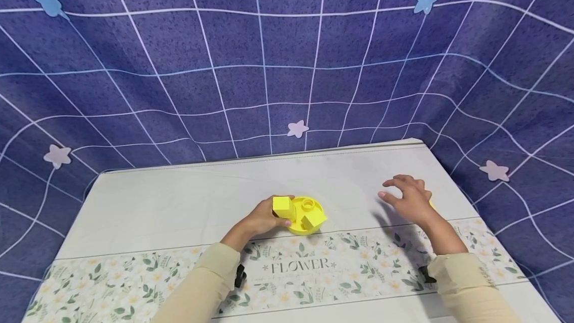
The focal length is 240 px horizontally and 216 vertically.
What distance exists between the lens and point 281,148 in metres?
0.727

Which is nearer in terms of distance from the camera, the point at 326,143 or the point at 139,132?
the point at 139,132

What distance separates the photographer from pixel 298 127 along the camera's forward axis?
2.186 ft

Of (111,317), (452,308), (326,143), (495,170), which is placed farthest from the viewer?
(326,143)

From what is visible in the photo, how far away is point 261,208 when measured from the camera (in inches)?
20.14

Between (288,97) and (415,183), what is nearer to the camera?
(415,183)

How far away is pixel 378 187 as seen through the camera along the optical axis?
0.644m

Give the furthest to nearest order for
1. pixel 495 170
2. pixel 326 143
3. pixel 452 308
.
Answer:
pixel 326 143 → pixel 495 170 → pixel 452 308

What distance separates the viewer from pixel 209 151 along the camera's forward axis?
0.694 meters

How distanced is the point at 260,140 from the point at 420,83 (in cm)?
44.7

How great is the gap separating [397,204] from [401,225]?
14.0 cm

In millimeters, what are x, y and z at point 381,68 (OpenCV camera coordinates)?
(207, -226, 527)

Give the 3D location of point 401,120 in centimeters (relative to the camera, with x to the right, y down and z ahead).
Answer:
(33.5, -13.1, 69.6)

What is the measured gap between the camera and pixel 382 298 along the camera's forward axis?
0.460 meters

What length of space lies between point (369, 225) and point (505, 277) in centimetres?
27.8

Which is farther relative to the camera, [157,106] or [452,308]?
[157,106]

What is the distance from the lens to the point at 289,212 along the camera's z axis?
0.522 m

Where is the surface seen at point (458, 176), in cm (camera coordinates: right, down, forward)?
(47.8, 4.7, 65.3)

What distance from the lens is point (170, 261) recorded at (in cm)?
53.4

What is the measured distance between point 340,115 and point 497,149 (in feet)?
1.196

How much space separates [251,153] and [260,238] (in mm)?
283

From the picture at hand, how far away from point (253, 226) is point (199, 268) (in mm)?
127

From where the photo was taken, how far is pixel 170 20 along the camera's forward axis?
41.7cm
